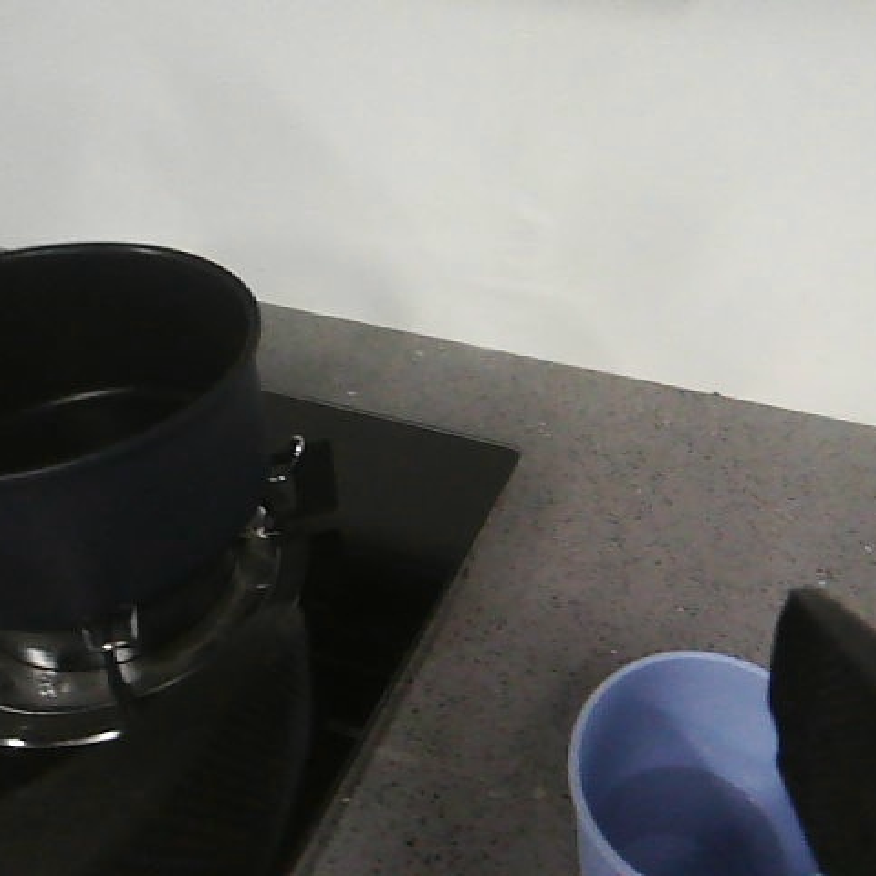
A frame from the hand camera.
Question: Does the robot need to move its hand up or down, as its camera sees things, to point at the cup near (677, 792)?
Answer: Down from the camera's view.

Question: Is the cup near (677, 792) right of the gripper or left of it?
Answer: Should be right.

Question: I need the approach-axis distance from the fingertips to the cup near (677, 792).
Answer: Something like 15.3 cm.

